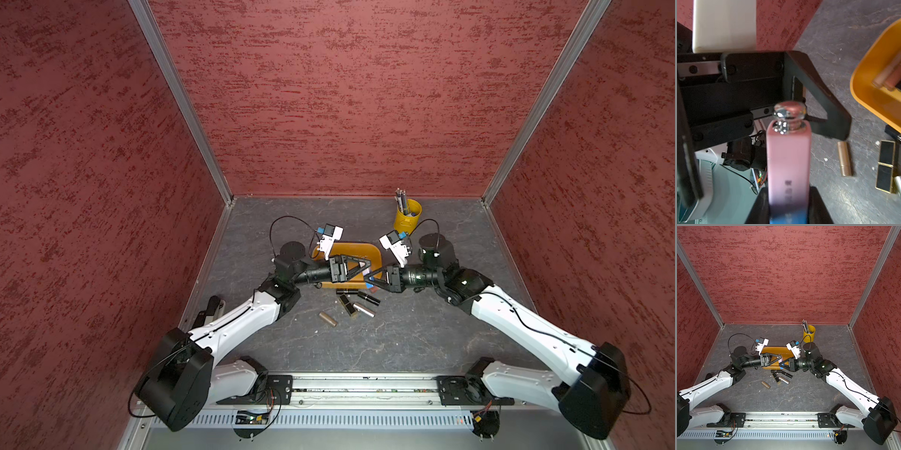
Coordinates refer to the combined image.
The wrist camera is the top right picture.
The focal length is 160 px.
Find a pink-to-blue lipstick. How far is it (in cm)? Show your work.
Position in the image: (789, 154)
Endpoints: (767, 176), (809, 176)
Apparent size = 809 - 767 = 42 px
Physical size ≈ 1.9 cm
Depth = focal length · physical size / apparent size = 160 · 1.9 / 42 = 7.2 cm
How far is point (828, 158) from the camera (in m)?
0.361
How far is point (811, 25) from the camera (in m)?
0.604
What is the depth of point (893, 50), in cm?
31.1
